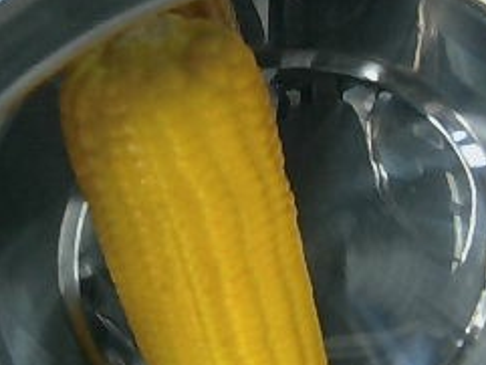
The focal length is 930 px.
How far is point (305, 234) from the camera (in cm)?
28.1
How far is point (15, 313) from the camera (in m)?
0.255
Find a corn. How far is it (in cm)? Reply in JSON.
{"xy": [168, 111], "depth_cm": 20.8}
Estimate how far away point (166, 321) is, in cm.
22.6
